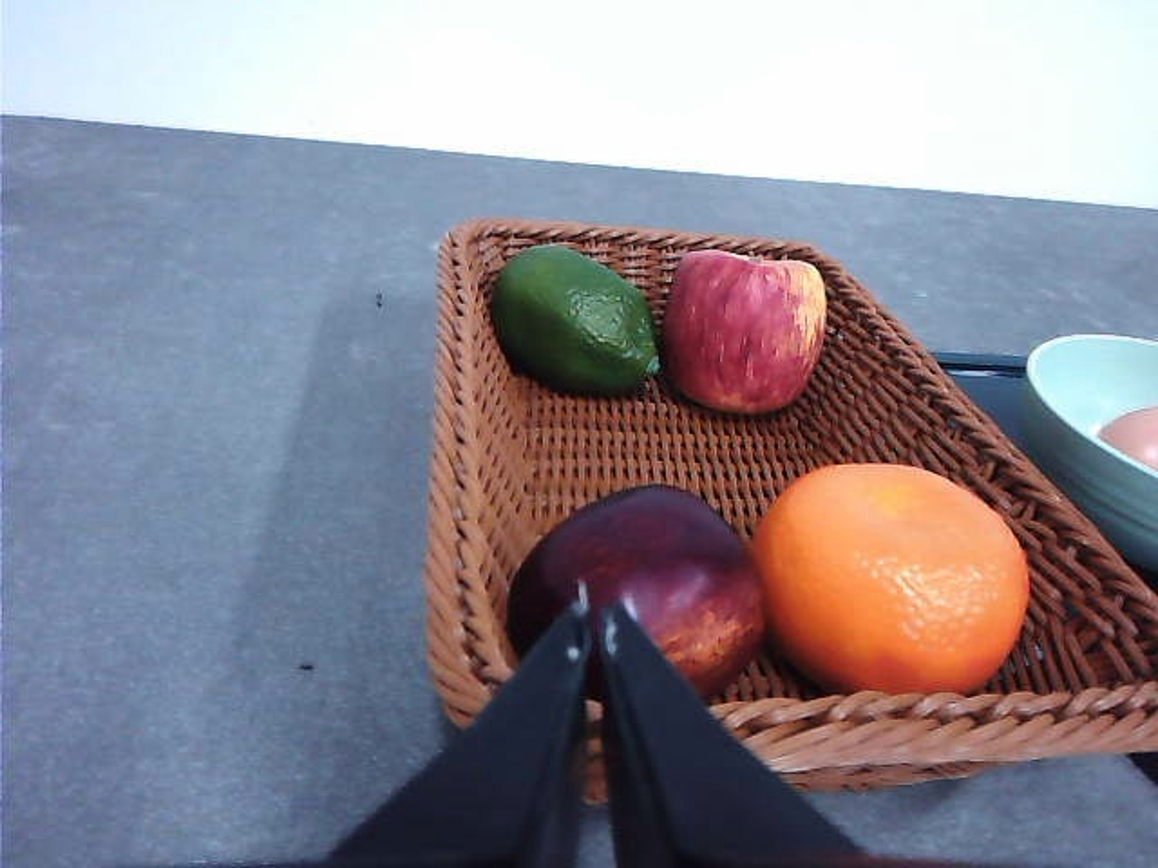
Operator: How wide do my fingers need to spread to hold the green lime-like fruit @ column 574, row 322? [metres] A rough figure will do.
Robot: Approx. 0.08 meters
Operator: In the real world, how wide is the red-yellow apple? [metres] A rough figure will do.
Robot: Approx. 0.07 meters
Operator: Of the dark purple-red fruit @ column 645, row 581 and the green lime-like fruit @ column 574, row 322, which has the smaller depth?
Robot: The dark purple-red fruit
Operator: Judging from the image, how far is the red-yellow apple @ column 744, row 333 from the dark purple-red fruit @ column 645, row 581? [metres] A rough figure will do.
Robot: Approx. 0.16 meters
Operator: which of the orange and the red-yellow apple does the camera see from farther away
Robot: The red-yellow apple
